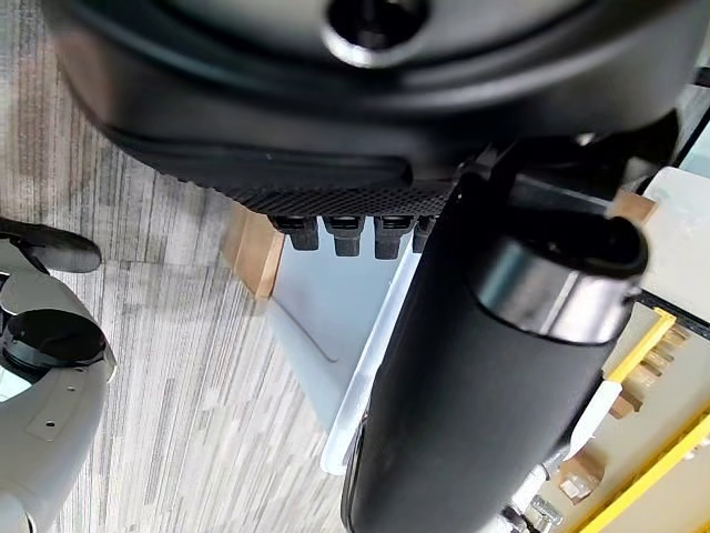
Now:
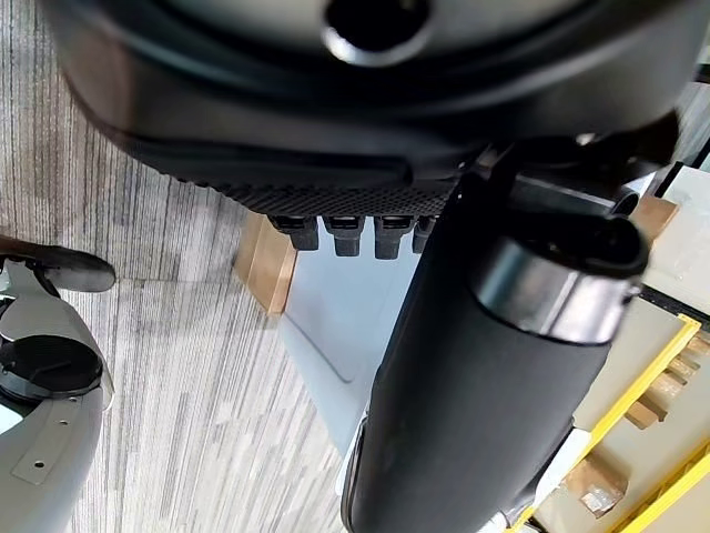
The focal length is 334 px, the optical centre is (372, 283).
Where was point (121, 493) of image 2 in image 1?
[106, 478]
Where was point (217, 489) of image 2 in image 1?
[203, 475]
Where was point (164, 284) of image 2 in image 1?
[151, 267]
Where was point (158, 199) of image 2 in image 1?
[144, 180]
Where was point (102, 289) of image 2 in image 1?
[88, 270]
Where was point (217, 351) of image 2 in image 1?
[204, 336]
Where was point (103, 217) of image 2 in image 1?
[89, 196]
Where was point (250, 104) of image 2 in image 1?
on the gripper
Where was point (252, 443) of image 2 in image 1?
[238, 430]
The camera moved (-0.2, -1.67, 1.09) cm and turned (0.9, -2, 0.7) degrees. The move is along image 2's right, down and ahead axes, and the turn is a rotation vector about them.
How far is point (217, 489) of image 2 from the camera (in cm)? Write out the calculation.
In image 1: (203, 475)
Lens distortion: small
Corrected for the turn = (203, 475) rotated by (-0.9, 2, -0.7) degrees = (218, 481)
Parallax in y = 481 - 489 = -8 px, too small to triangulate
Estimated depth: about 100.5 cm
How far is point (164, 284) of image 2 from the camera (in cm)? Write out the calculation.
In image 1: (151, 267)
Lens distortion: small
Corrected for the turn = (151, 267) rotated by (-0.9, 2, -0.7) degrees = (167, 275)
Parallax in y = 275 - 284 = -9 px, too small to triangulate
Estimated depth: about 61.7 cm
